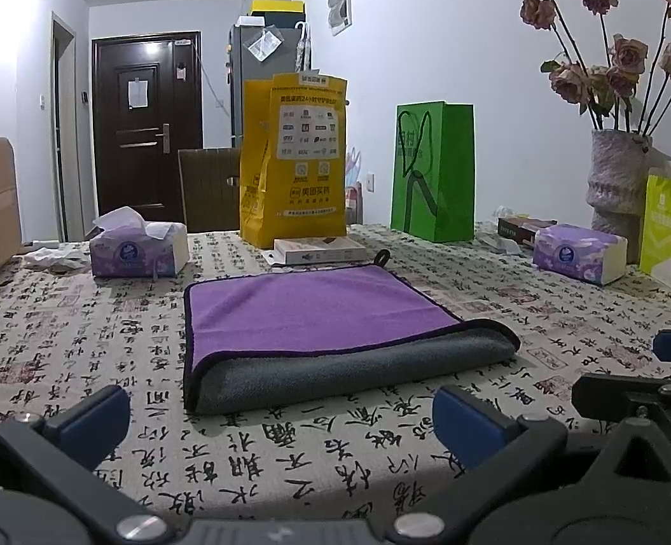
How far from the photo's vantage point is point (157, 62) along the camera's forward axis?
4340 millimetres

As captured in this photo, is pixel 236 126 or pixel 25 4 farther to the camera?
pixel 236 126

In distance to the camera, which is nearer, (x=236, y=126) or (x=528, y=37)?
(x=528, y=37)

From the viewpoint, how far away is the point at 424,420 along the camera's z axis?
1.071 feet

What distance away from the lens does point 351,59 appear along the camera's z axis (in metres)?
2.414

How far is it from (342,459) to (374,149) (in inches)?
81.40

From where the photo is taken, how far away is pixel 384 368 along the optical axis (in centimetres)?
37.2

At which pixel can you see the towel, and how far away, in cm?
(324, 332), 47.2 cm

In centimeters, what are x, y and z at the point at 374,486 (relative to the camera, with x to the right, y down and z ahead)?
(2.6, 12.6, 26.3)

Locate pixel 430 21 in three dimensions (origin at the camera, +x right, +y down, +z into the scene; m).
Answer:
(0.368, -0.913, 1.554)

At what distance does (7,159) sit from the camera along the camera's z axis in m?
0.693

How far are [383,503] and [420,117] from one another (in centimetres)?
78.4

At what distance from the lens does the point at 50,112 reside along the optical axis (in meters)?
3.054

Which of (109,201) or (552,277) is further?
(109,201)

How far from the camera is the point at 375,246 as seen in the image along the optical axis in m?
0.857

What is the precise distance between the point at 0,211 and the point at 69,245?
21.7 cm

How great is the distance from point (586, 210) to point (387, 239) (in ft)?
1.663

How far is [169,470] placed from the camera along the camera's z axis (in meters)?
0.262
